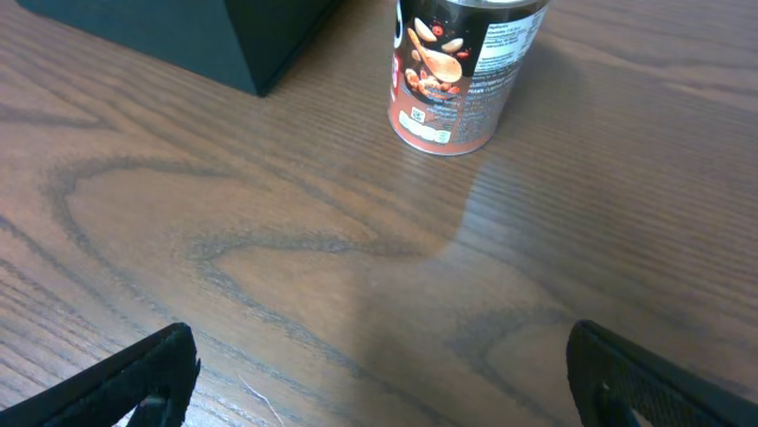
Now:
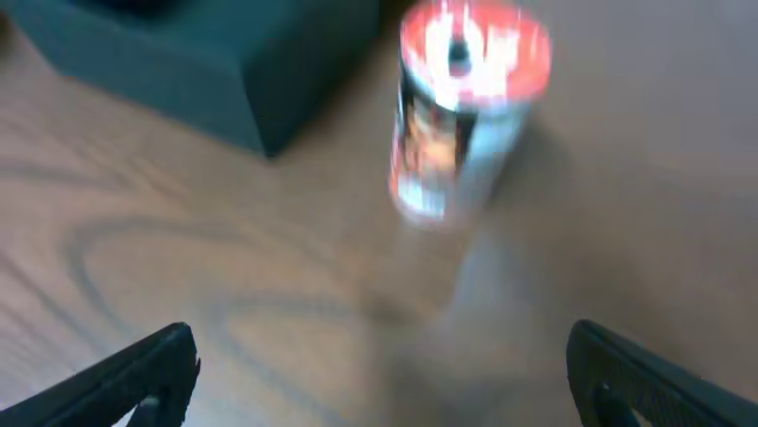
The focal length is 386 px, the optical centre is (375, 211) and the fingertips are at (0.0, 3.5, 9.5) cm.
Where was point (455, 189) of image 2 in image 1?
[462, 108]
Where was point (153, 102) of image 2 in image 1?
[131, 37]
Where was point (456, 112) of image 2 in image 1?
[466, 5]
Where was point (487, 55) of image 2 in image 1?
out of view
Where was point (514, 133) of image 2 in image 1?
[532, 32]
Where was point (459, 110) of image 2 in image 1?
[469, 3]
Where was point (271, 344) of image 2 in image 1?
[270, 284]
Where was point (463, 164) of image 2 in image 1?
[473, 75]
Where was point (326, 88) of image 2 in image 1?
[318, 15]
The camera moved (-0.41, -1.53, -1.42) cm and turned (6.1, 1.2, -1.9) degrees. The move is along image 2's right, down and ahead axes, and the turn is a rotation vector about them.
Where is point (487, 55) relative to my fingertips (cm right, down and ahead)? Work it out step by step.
In image 1: out of view, so can't triangulate
Depth ≈ 17.4 cm
Right of the camera = (x - centre x) * depth / focal length = (487 - 375) * 17.4 / 386 = 5.0 cm
Down from the camera = (y - centre y) * depth / focal length = (55 - 211) * 17.4 / 386 = -7.0 cm
Offset = (right, down, depth) - fingertips = (5.0, -7.0, 17.4) - (0.0, 3.5, 9.5) = (5.0, -10.5, 7.9) cm
Between the fingers? no
